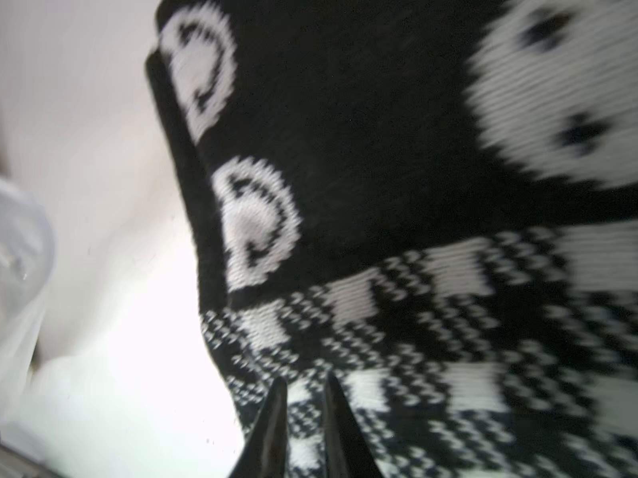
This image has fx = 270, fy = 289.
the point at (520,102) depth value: 8.4 centimeters.
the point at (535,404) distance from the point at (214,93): 17.6 centimeters.
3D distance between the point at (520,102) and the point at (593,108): 1.6 centimeters.
